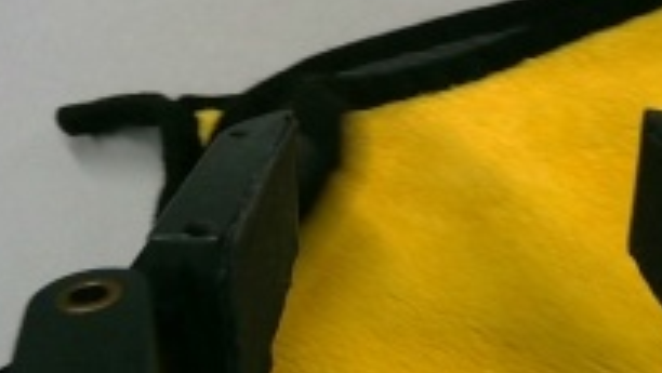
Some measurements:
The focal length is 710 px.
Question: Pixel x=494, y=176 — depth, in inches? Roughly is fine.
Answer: ~7 in

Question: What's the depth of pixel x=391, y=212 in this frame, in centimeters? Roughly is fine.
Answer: ~17 cm

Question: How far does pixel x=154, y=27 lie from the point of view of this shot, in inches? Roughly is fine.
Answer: ~9 in

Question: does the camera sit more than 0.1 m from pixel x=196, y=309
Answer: no

